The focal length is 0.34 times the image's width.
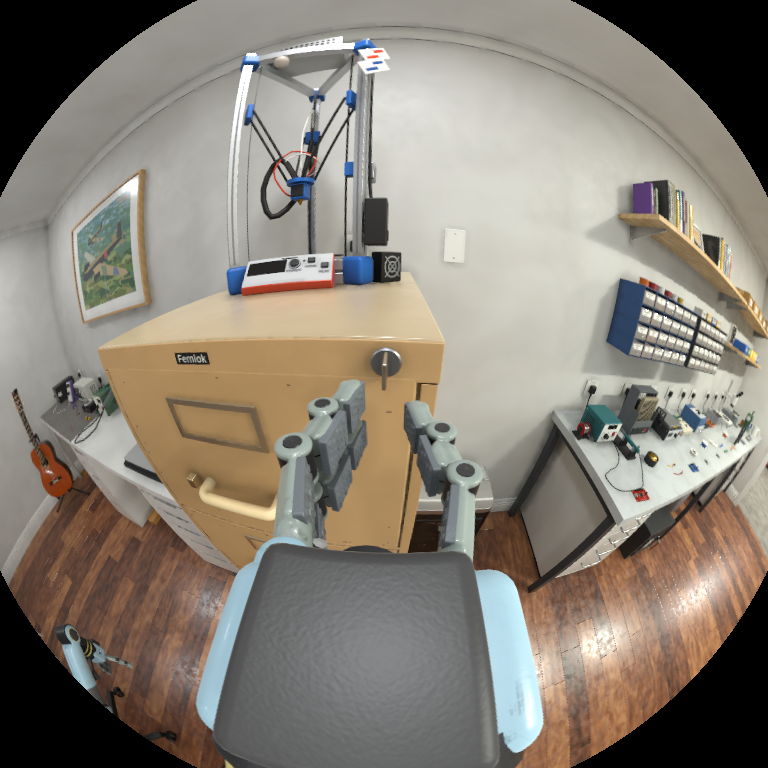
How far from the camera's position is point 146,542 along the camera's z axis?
0.937 metres

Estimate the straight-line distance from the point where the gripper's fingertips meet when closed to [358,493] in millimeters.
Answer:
168

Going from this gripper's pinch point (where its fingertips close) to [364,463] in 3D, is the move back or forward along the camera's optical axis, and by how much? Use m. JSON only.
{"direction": "forward", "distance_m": 0.103}

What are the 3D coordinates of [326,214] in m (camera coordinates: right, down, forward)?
(-0.193, -0.570, 0.722)

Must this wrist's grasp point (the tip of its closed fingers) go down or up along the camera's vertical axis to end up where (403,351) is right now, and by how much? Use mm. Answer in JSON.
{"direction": "up", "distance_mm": 45}

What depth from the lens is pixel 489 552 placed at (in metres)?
1.166

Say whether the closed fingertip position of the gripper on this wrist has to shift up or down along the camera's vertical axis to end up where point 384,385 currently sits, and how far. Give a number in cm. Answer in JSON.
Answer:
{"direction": "up", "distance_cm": 2.0}

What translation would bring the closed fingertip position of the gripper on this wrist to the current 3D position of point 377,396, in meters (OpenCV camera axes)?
(-0.006, -0.011, 0.064)

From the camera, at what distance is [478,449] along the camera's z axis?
1.171 metres

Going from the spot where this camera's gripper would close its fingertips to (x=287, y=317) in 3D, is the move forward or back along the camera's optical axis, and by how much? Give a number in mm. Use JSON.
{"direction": "forward", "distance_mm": 97}

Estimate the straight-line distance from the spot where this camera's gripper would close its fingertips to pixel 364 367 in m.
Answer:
0.065

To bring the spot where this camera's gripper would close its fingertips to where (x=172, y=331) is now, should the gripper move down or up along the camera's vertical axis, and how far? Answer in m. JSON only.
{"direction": "up", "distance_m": 0.083}

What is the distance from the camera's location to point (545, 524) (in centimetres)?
104.4

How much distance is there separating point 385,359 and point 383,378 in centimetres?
1.3

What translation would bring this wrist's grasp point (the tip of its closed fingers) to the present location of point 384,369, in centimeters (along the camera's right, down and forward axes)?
(0.0, -3.1, 2.3)

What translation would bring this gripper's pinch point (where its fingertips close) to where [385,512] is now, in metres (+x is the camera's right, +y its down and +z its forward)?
(0.001, 0.137, 0.146)

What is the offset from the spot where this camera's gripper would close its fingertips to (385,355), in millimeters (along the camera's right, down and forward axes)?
(1, -41, 35)

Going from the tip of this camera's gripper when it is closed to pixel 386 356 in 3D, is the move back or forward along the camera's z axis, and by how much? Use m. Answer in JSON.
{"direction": "forward", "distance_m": 0.033}
